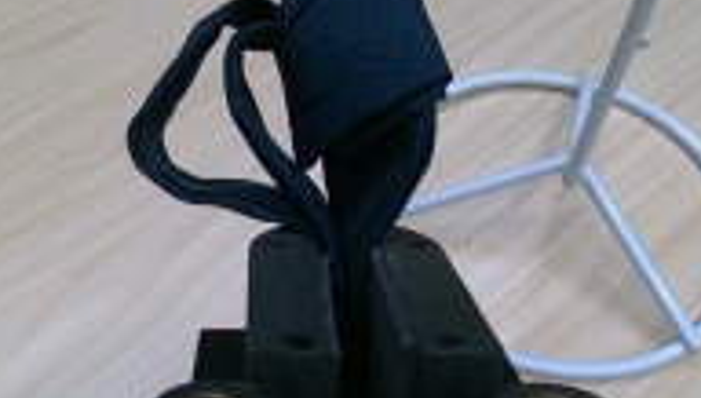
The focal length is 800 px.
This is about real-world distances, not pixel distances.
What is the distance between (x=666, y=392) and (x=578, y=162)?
0.277ft

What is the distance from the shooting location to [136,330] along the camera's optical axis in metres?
0.266

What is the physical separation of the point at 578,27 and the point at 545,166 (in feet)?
0.296

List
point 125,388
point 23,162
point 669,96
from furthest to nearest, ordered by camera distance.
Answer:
point 669,96 > point 23,162 > point 125,388

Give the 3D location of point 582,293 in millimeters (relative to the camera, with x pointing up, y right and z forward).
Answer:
(-34, 81, 284)

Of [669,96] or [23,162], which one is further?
[669,96]

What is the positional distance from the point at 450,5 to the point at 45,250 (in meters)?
0.209

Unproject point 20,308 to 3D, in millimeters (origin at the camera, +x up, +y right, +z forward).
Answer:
(-38, -116, 268)

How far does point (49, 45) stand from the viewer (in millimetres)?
348

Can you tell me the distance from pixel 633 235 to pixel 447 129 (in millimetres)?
84

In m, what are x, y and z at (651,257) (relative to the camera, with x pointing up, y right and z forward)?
(-0.022, 0.108, 0.294)

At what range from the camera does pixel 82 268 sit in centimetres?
27.9

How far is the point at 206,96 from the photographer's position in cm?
33.4

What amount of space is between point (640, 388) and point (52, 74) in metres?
0.261

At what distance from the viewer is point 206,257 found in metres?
0.285

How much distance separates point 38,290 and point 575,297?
0.190 metres

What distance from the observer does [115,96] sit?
0.331m

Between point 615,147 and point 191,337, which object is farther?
point 615,147

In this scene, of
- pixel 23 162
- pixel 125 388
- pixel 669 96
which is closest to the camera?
pixel 125 388

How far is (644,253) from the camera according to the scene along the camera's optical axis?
0.284 meters

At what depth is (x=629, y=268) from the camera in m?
0.291

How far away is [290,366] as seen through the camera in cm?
8.1
